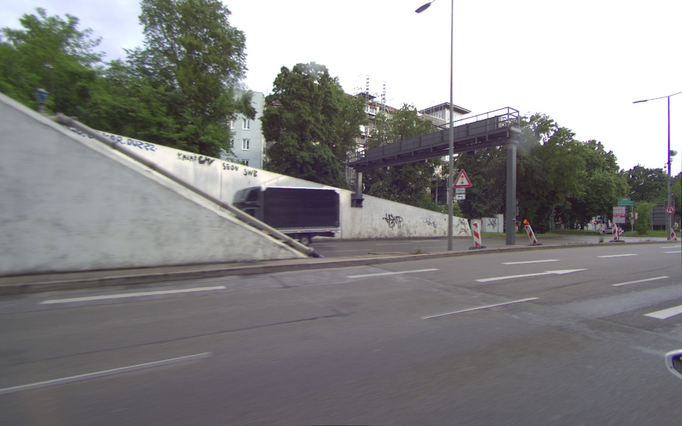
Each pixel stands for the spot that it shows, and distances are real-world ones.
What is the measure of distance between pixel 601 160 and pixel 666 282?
233ft

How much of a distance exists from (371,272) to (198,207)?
15.7 ft

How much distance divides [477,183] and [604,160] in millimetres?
41002

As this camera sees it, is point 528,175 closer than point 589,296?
No

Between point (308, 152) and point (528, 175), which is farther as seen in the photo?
point (528, 175)

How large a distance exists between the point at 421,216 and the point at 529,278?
23328mm

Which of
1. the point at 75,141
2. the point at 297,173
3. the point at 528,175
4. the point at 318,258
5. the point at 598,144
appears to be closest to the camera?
the point at 75,141

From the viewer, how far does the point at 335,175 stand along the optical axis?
29.6m

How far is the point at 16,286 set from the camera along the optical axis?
640 centimetres

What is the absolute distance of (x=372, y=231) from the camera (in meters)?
28.6

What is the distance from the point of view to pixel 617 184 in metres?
66.2

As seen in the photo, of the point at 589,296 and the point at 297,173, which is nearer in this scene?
the point at 589,296

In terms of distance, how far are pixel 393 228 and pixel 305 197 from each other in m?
11.6

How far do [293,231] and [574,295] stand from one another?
50.9ft

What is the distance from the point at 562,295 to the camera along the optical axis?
6795 mm

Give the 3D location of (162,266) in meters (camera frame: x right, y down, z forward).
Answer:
(-4.41, 1.19, 8.54)

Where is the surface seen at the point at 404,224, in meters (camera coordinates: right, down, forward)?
(5.35, 0.79, 30.57)

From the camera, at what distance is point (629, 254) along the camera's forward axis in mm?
13993

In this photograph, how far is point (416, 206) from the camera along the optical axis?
31.4 metres

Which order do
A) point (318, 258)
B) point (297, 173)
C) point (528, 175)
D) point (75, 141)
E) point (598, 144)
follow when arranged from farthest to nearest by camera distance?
point (598, 144) → point (528, 175) → point (297, 173) → point (318, 258) → point (75, 141)

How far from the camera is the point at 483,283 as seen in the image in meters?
7.77

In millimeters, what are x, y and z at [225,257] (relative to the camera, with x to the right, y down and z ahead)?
(-3203, 1084, 9503)

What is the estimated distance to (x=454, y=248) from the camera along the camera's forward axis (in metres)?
14.0
